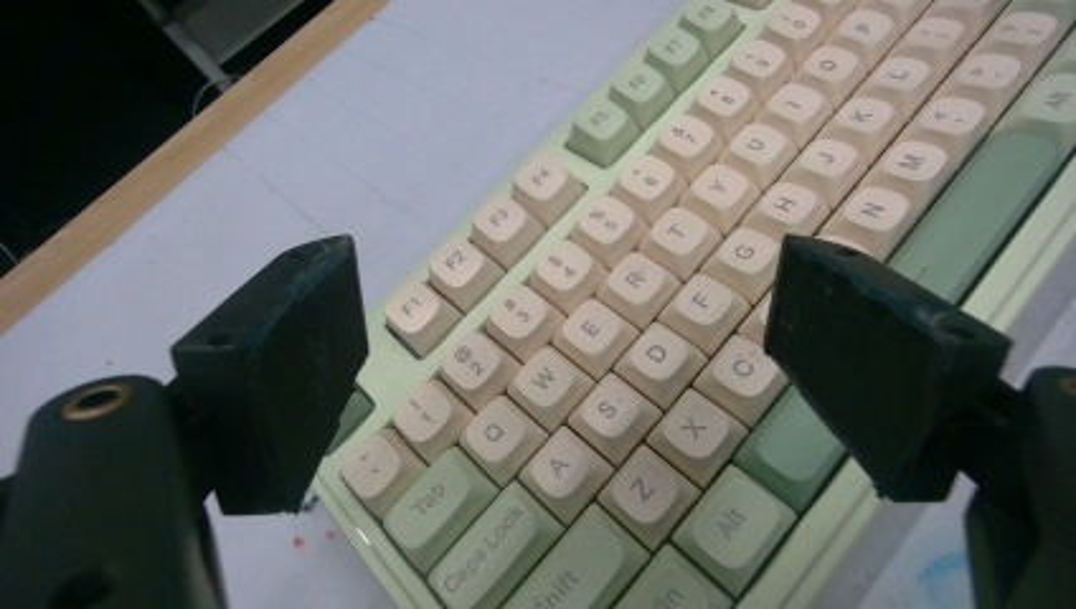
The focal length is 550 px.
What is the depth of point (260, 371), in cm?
6.9
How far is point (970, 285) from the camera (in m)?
0.136
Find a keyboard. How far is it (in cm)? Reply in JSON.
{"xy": [584, 460], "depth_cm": 13.3}
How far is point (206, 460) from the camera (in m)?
0.070
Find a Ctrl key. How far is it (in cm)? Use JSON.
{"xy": [483, 567], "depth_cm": 12.8}
